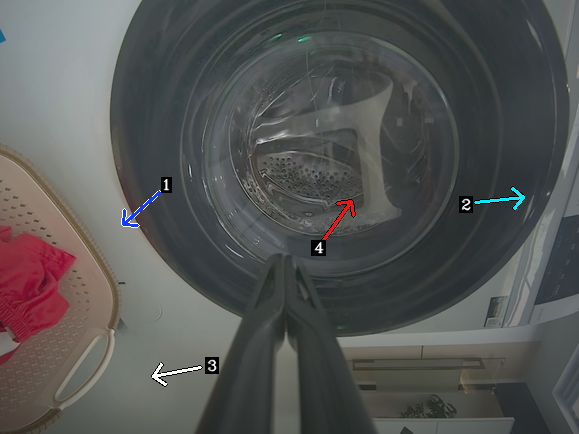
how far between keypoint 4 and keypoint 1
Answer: 31.4 cm.
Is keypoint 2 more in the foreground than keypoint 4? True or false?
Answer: True.
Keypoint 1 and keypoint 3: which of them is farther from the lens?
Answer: Keypoint 3.
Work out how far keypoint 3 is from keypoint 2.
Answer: 75.2 cm.
